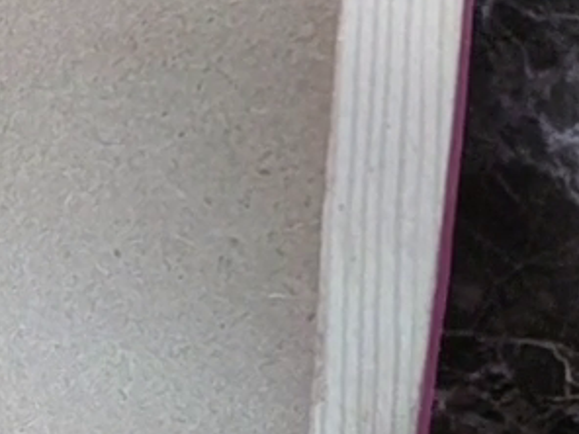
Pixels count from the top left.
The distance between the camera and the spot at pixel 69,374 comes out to 11.1 cm.
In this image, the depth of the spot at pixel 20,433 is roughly 11.6 cm.
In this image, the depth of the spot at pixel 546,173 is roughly 8.9 cm.
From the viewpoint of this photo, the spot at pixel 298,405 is 10.1 cm away.
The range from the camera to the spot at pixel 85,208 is 10.6 cm.
